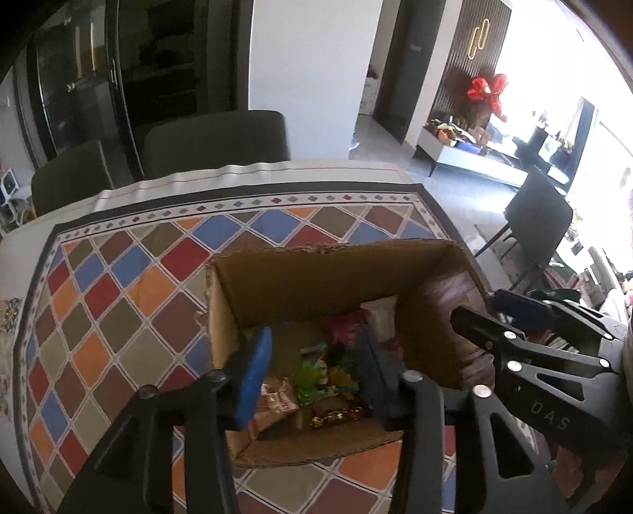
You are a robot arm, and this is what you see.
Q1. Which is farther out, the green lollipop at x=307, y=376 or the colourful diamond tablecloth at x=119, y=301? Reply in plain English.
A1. Out of the green lollipop at x=307, y=376 and the colourful diamond tablecloth at x=119, y=301, the one further from the camera is the colourful diamond tablecloth.

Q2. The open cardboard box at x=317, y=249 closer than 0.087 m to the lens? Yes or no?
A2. No

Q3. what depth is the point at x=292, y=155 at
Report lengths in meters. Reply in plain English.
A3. In camera coordinates, the point at x=292, y=155 has a depth of 1.29 m.

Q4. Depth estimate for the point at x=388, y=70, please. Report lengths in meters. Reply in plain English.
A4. Relative to the camera, the point at x=388, y=70 sits at a depth of 2.25 m.

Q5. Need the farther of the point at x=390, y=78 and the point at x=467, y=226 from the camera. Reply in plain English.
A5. In this photo, of the point at x=390, y=78 and the point at x=467, y=226, the more distant one is the point at x=390, y=78.

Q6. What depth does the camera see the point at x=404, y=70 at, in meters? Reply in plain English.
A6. The point at x=404, y=70 appears at a camera distance of 2.10 m.

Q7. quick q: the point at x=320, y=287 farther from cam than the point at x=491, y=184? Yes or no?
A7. No

